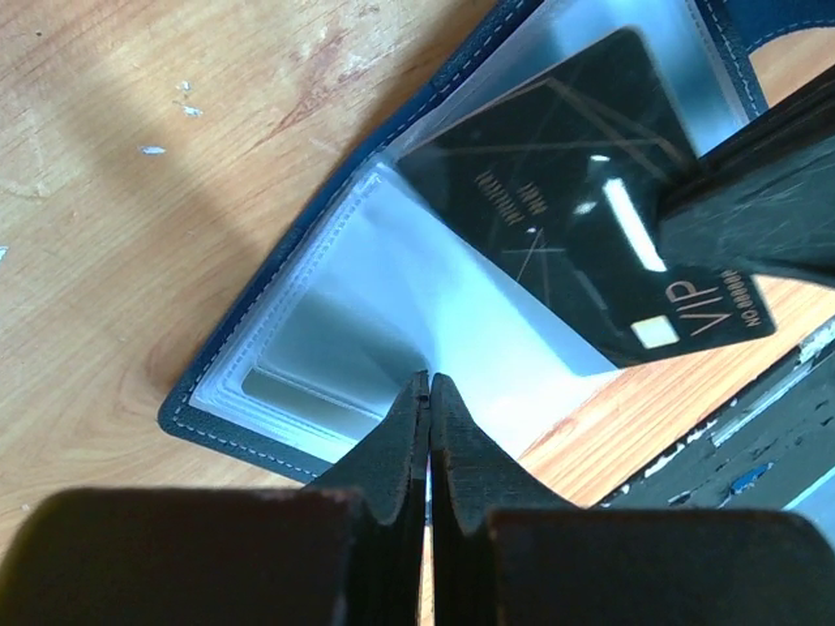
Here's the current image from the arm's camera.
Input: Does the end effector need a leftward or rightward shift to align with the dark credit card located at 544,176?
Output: right
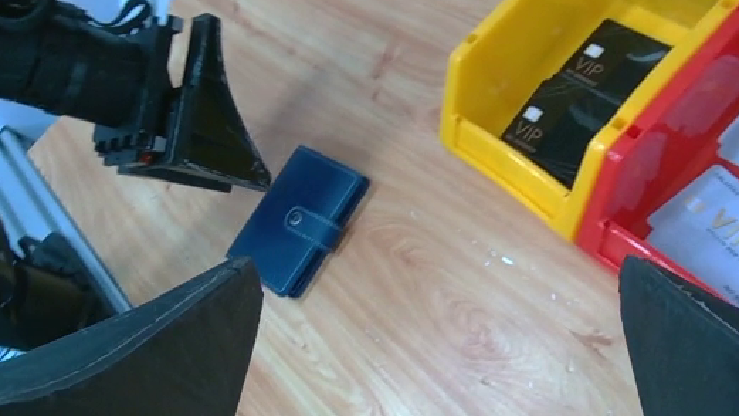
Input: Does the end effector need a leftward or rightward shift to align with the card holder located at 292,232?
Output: left
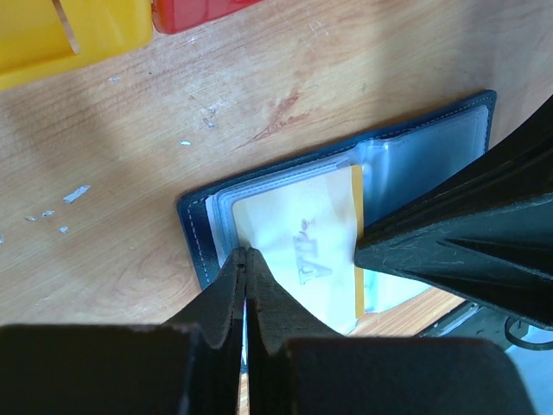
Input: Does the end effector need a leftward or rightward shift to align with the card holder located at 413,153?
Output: right
